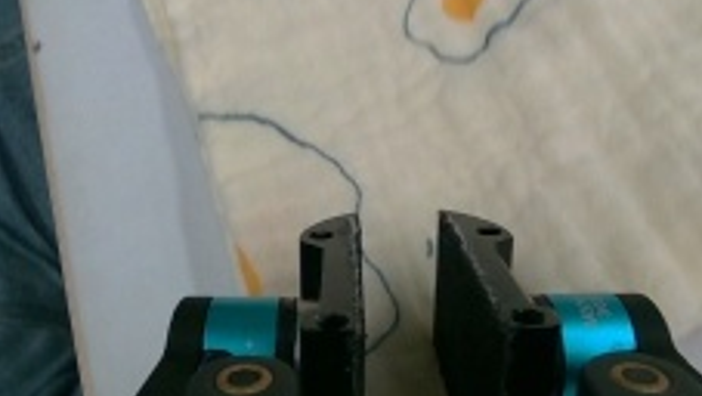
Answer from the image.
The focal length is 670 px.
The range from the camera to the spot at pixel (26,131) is 30.1 cm.
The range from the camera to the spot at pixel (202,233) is 13.8 cm.
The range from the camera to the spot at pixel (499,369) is 7.2 cm.
